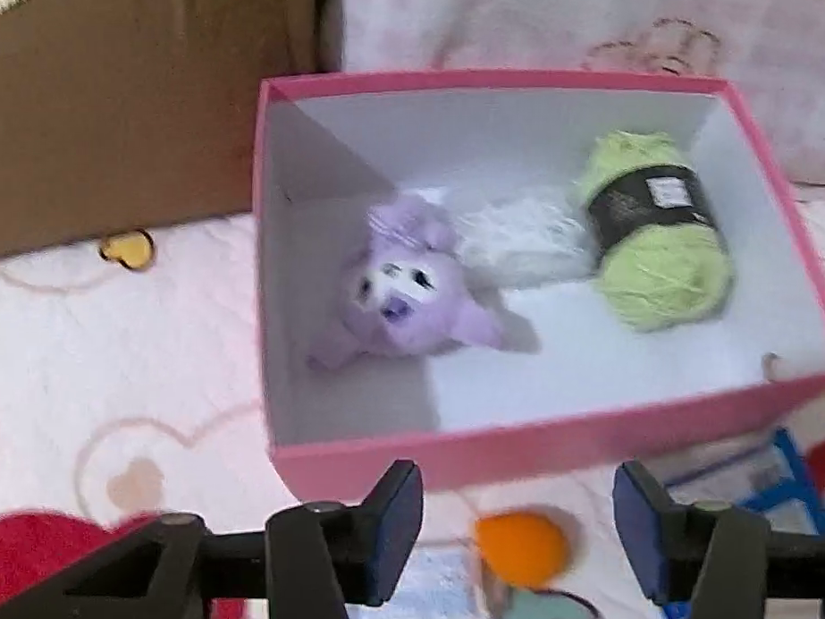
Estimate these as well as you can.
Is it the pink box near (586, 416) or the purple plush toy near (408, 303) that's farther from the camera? The purple plush toy, by depth.
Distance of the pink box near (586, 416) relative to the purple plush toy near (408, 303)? Looks like 13 centimetres.
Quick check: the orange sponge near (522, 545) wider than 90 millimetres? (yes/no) No.
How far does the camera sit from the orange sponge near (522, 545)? It's roughly 32 centimetres from the lens.
